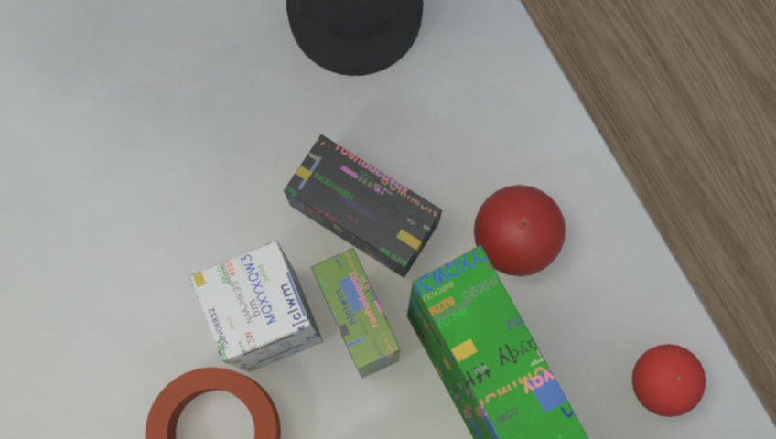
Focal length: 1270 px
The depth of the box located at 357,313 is 992 mm.
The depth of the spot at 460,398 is 1029 mm.
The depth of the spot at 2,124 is 1195 mm.
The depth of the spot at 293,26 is 1176 mm.
